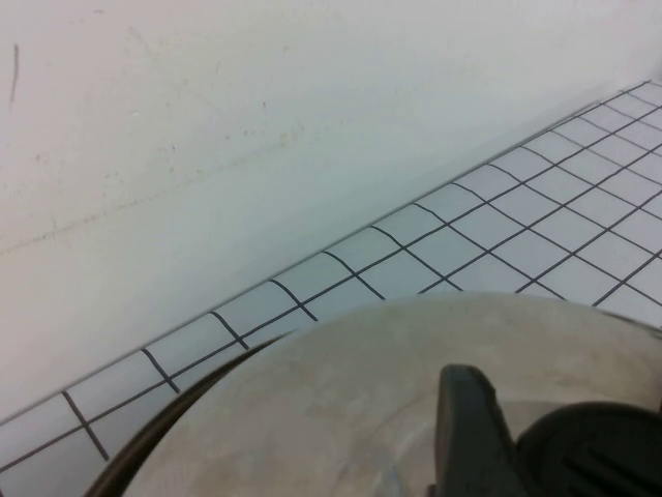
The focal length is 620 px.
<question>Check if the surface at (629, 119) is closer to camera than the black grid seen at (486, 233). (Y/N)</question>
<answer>N</answer>
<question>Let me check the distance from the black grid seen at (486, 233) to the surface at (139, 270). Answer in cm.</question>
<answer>around 28.2 centimeters</answer>
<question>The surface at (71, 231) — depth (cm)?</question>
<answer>around 35.5 centimeters</answer>
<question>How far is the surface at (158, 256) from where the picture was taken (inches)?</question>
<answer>around 15.9 inches</answer>
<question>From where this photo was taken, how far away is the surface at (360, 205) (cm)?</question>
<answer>around 51.8 centimeters</answer>
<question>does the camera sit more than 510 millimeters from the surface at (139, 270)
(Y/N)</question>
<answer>N</answer>
